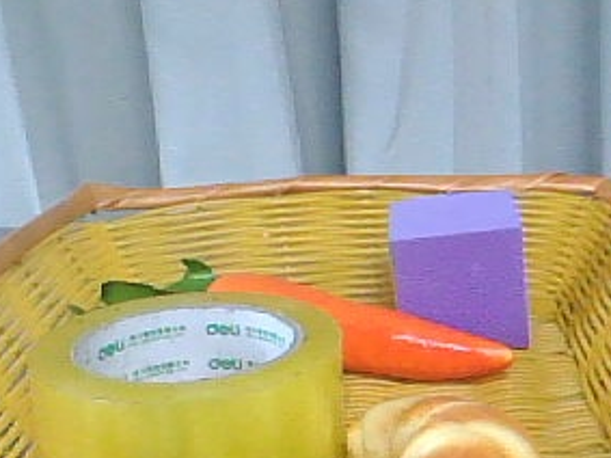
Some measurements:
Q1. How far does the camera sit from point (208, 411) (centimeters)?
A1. 33.7

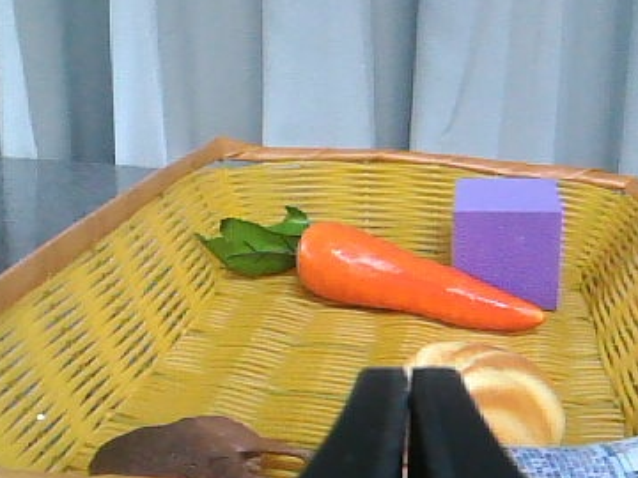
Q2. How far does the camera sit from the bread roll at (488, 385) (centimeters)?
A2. 32.4

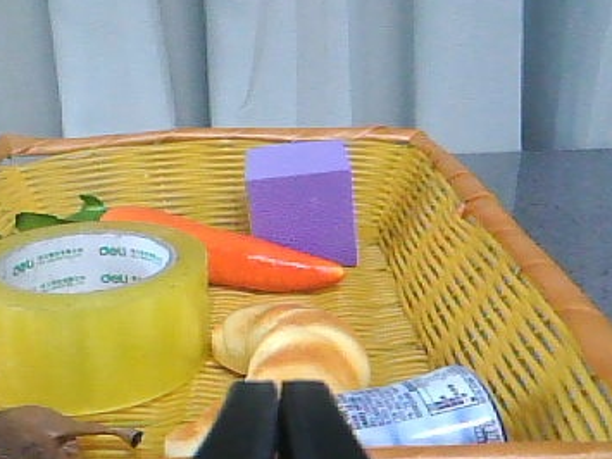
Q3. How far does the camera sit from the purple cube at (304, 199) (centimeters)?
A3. 46.8

